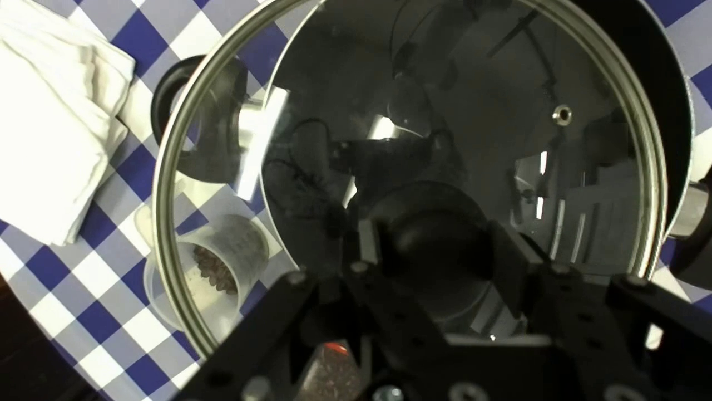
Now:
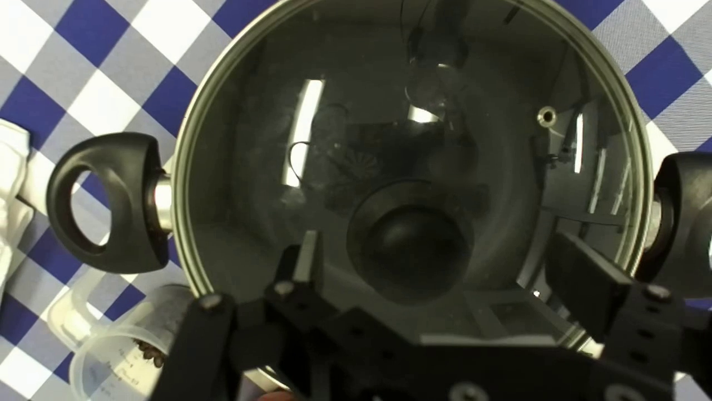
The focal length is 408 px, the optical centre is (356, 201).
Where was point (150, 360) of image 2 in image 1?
[206, 278]
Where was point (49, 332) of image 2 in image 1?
[125, 240]
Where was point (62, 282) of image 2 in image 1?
[140, 199]
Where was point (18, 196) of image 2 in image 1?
[117, 116]
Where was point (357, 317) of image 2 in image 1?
on the gripper
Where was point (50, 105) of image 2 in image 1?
[156, 39]
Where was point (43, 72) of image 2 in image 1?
[154, 7]
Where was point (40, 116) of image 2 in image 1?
[146, 46]
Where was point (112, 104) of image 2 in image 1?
[208, 44]
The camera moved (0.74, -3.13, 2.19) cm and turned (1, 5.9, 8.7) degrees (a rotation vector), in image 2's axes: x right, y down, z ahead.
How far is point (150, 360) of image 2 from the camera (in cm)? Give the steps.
Same point in image 1: (206, 278)
Lens distortion: small
With the camera's turn undone = (206, 278) rotated by (-1, -5.9, -8.7) degrees = (171, 315)
Shift in y = 315 - 360 = -45 px
Pixels from centre = 315 - 201 = 114 px
Depth = (focal length * move down - pixels from centre * move ahead) / shift = (408 * (-3.13) - 114 * 2.19) / (-45) = (-1277.04 - 249.66) / (-45) = -1526.7 / (-45) = 33.9 cm
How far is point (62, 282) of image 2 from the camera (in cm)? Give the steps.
Same point in image 1: (140, 199)
Lens distortion: small
With the camera's turn undone = (140, 199) rotated by (-1, -5.9, -8.7) degrees = (86, 244)
Shift in y = 244 - 282 = -38 px
Pixels from centre = 244 - 201 = 43 px
Depth = (focal length * move down - pixels from centre * move ahead) / shift = (408 * (-3.13) - 43 * 2.19) / (-38) = (-1277.04 - 94.17) / (-38) = -1371.21 / (-38) = 36.1 cm
